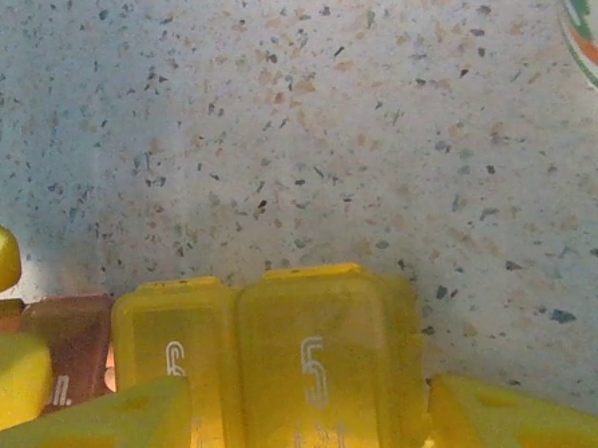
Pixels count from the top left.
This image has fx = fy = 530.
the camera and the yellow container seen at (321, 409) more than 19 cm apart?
No
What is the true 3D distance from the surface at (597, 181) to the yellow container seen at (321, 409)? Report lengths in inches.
Approx. 2.4 in
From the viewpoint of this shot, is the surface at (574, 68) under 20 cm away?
Yes
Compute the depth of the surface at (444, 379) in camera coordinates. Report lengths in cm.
Approx. 8.7 cm
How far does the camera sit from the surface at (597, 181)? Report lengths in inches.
Approx. 3.5 in
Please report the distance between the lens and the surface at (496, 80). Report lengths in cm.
Approx. 9.8 cm
